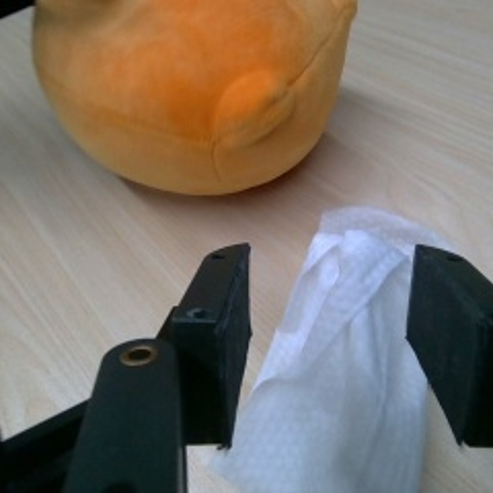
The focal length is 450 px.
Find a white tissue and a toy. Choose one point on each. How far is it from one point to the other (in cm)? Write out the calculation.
White tissue: at (327, 436), depth ~ 13.7 cm
Toy: at (192, 83), depth ~ 16.8 cm
Gap across the image ~ 13.0 cm
Depth gap = 16.8 - 13.7 = 3.1 cm
Straight-line distance = sqrt(gap across the image**2 + depth gap**2) = sqrt(13.0**2 + 3.1**2) = 13.4 cm
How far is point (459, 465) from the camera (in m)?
0.13
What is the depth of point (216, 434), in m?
0.08
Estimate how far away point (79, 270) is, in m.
0.21
